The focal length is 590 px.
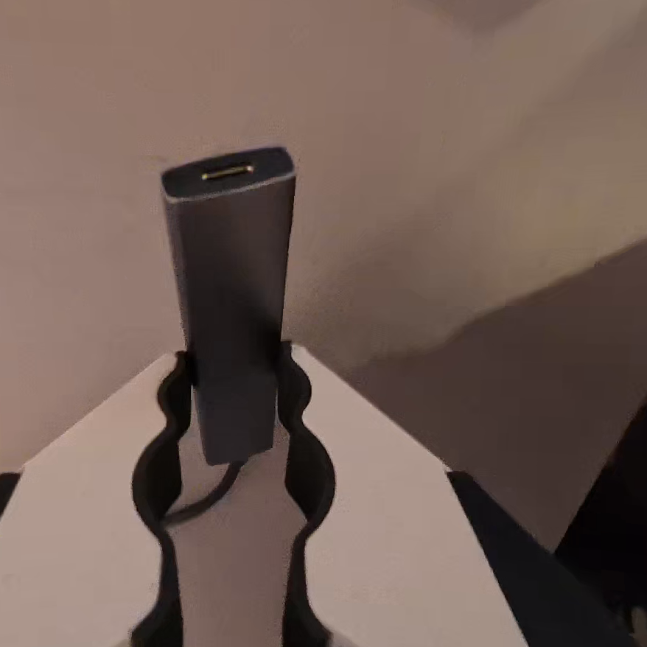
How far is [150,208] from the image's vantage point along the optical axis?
0.645 feet

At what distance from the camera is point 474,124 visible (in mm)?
218

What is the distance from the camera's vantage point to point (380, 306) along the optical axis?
0.218 metres

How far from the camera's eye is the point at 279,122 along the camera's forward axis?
0.667 feet

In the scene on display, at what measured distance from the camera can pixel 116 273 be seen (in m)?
0.196

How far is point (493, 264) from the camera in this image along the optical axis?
226 mm

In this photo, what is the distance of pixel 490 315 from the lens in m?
0.228

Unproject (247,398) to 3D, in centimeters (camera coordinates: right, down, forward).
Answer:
(-2.0, 1.9, 14.2)

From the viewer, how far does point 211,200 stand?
0.096 meters

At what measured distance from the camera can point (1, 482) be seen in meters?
0.082
